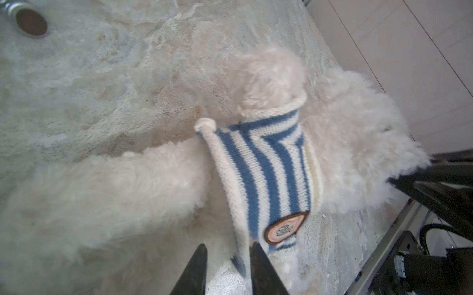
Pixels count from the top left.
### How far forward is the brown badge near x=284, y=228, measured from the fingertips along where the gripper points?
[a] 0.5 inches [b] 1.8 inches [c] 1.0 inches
[c] 1.0 inches

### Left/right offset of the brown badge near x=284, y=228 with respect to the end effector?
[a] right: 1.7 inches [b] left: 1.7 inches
[a] right: 1.7 inches

